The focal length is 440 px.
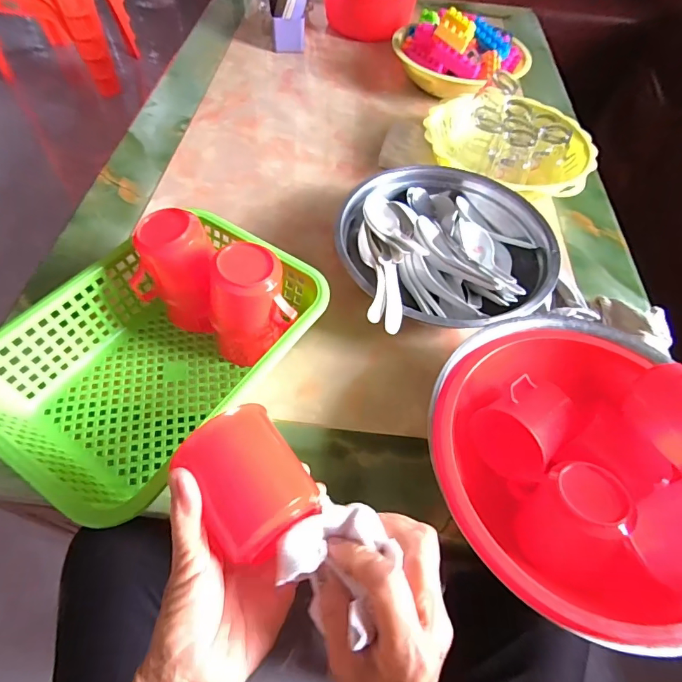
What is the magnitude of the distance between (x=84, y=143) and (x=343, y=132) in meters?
1.355

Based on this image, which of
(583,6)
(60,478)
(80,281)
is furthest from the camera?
(583,6)

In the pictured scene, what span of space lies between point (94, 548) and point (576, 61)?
203.5 centimetres

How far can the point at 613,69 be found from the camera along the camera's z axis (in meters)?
1.535

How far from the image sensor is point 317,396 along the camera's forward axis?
1.533 ft

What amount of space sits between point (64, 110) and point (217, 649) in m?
2.130

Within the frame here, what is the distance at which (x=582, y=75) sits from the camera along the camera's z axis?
1611mm

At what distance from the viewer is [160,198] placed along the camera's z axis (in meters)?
0.624

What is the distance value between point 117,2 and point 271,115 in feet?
4.780

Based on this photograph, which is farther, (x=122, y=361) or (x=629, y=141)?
(x=629, y=141)

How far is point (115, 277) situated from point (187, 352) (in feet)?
0.354

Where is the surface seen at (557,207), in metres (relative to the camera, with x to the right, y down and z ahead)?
(0.322, -0.198, 0.651)

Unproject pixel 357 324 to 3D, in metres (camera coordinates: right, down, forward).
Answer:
(0.019, -0.019, 0.516)

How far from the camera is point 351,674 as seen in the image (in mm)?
233

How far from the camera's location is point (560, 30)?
63.45 inches

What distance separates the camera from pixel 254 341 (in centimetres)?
44.4

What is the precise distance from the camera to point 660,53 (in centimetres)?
141.8

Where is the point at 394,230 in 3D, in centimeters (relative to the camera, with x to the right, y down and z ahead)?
(6.5, -13.7, 53.9)

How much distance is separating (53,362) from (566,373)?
0.508m

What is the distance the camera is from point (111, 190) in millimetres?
629

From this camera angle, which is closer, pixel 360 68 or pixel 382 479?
pixel 382 479

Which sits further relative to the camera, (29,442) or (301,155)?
(301,155)

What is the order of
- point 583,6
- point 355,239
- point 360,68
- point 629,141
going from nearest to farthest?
point 355,239
point 360,68
point 629,141
point 583,6
